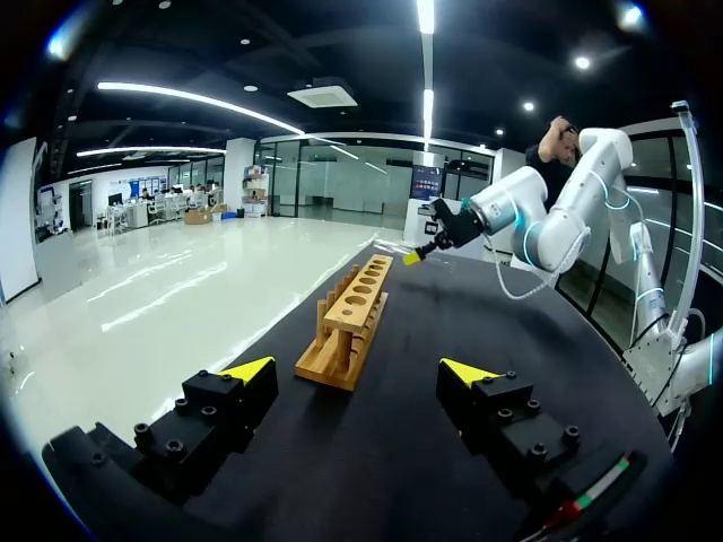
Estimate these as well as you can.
[INFO] the surface at (x=458, y=228) camera distance: 18in.
[INFO] nearest to cam (the surface at (x=555, y=326)|the surface at (x=203, y=147)): The surface at (x=555, y=326).
[INFO] depth of the surface at (x=380, y=363): 11in.
